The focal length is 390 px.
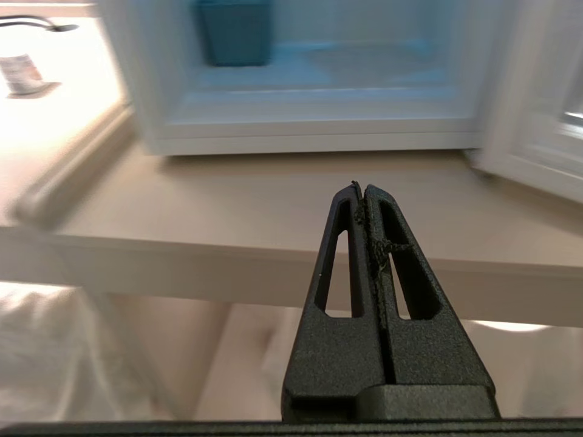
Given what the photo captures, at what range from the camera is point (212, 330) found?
2.580ft

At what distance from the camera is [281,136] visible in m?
0.421

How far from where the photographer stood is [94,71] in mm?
687

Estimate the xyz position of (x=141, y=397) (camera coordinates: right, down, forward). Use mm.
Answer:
(-270, 324, 742)

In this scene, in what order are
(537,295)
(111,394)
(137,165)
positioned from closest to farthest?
1. (537,295)
2. (137,165)
3. (111,394)

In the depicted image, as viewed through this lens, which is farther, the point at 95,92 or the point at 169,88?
the point at 95,92

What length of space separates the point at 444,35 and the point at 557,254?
0.283m

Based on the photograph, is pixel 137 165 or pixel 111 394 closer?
pixel 137 165

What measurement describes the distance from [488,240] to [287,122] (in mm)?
225

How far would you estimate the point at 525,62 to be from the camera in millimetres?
297

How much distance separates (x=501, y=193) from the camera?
14.72 inches

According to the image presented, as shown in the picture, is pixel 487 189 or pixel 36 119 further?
pixel 36 119

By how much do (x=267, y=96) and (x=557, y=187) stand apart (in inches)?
12.06

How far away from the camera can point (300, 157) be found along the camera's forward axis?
0.443 meters

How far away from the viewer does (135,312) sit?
54.0 centimetres

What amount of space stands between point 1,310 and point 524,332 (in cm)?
86.9

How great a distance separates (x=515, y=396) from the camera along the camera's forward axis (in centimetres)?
57.5

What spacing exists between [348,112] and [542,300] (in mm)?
260

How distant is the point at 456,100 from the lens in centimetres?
41.0

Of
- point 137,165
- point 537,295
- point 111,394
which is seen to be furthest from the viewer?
point 111,394

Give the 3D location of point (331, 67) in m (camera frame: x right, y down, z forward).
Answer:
(0.051, -0.190, 0.496)

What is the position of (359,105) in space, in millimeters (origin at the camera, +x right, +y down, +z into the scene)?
(73, -121, 419)

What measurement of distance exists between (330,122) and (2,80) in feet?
1.935
